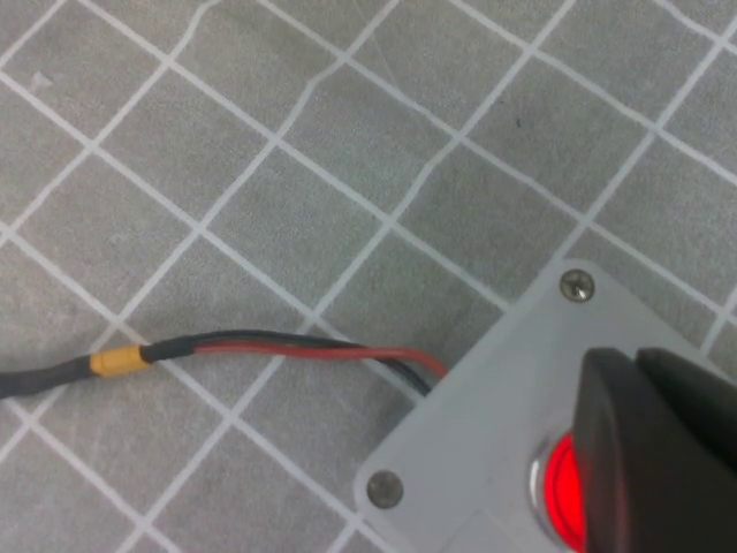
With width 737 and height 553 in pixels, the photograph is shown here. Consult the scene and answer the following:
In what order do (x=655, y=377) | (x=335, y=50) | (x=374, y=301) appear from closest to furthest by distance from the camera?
(x=655, y=377)
(x=374, y=301)
(x=335, y=50)

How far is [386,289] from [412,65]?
0.080 meters

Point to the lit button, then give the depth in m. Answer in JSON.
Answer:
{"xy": [561, 490], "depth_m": 0.133}

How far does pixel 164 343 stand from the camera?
217 millimetres

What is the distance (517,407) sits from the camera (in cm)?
14.8

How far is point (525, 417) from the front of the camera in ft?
0.484

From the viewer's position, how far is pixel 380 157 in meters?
0.234

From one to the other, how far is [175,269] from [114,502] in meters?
0.075

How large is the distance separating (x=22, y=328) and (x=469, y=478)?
0.158 meters

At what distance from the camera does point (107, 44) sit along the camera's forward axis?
25.1 cm

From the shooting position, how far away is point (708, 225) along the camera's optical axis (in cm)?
22.1

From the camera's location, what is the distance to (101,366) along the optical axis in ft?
0.708

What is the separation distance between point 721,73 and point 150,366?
0.210m

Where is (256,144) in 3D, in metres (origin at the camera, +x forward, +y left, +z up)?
(0.238, 0.035, 0.048)

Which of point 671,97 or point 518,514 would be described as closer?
point 518,514

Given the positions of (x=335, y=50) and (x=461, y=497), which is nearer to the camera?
(x=461, y=497)

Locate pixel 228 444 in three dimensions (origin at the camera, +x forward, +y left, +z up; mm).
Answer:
(216, 40, -50)

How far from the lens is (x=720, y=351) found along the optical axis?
0.694 feet
